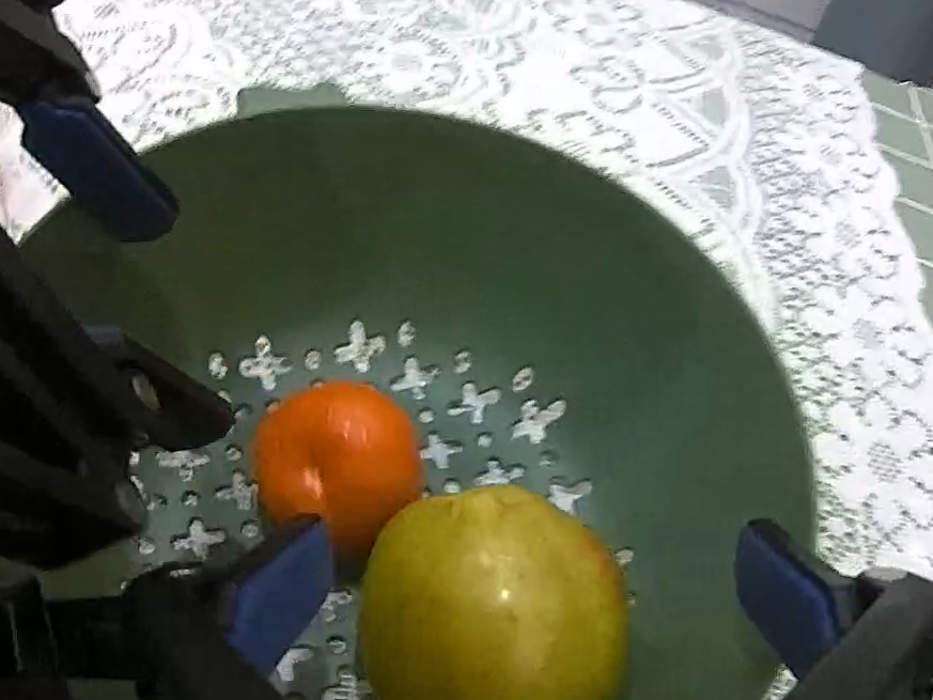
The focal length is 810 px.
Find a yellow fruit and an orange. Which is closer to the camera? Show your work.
Yellow fruit: pixel (492, 607), depth ≈ 16.3 cm
Orange: pixel (337, 452), depth ≈ 20.1 cm
Compare the depths: 16.3 < 20.1
Closer to the camera: yellow fruit
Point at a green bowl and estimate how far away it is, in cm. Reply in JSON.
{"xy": [550, 331], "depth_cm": 25.3}
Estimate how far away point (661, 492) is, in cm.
22.4
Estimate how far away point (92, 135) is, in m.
0.15
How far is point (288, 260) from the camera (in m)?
0.24
